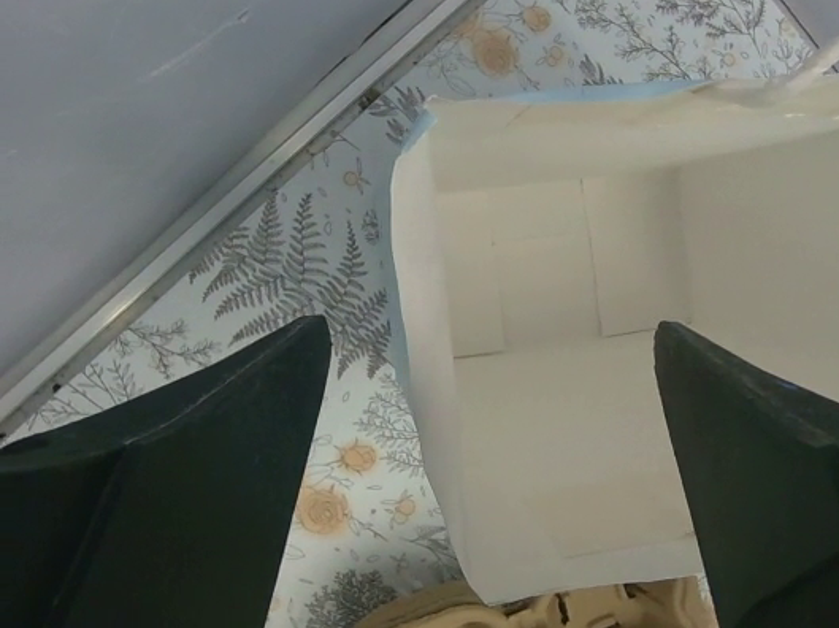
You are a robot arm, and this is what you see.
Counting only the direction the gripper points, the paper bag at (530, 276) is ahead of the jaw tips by one hundred seventy-four millimetres.
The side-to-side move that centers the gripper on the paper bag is twenty-four millimetres right.
